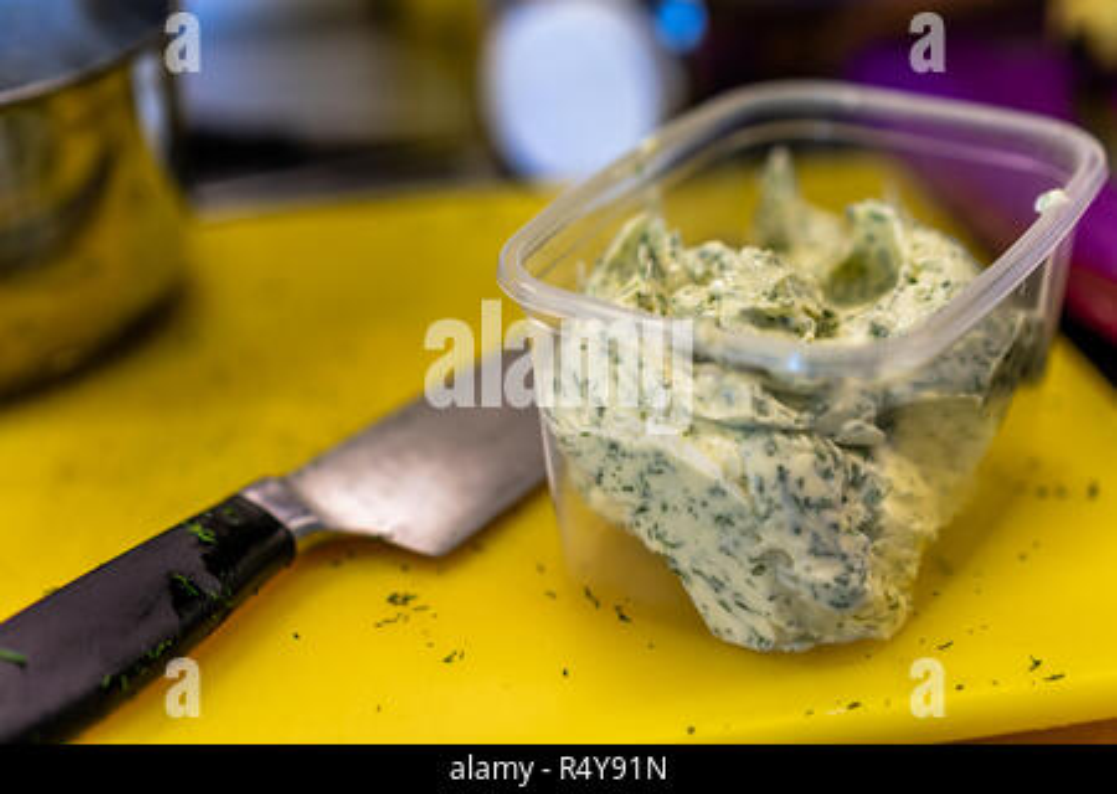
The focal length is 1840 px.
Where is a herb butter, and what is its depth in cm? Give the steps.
Location: (793, 447)
Edges: (748, 646), (852, 204)
Apparent size = √((852 − 748)² + (646 − 204)²) = 454 px
Physical size ≈ 8.3 cm
Distance from the camera = focal length × physical size ÷ apparent size = 1840 × 8.3 ÷ 454 = 33.6 cm
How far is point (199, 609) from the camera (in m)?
0.34
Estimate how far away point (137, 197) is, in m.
0.44
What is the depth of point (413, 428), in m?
0.39
